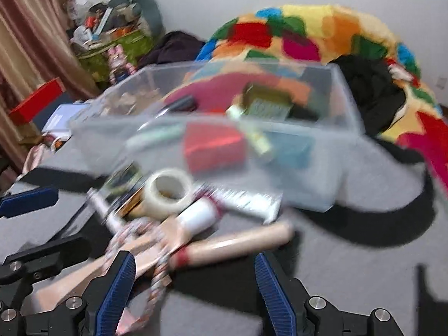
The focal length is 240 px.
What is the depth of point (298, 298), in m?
0.076
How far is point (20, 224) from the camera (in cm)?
23.4
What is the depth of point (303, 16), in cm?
57.3
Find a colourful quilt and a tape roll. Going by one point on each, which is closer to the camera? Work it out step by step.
Colourful quilt: at (322, 33), depth ~ 56.3 cm
Tape roll: at (169, 189), depth ~ 18.3 cm
Compare the depths: 18.3 < 56.3
Closer to the camera: tape roll
